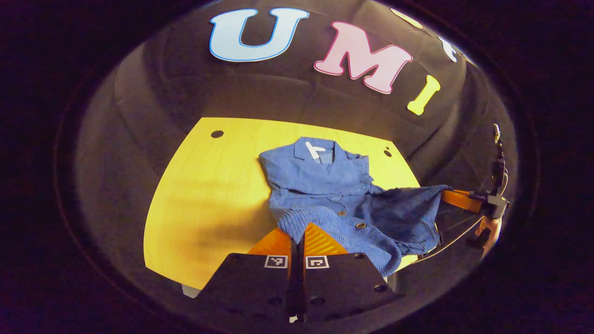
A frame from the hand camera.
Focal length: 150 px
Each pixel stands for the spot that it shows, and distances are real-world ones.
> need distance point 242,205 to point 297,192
It's about 15.6 cm.
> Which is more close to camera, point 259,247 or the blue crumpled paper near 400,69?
I don't see the blue crumpled paper anywhere in the frame.
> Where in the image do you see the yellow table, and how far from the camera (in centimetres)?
209,195, 35.4 cm
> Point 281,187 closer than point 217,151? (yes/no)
yes
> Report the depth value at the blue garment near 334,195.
Approximately 42.2 cm.
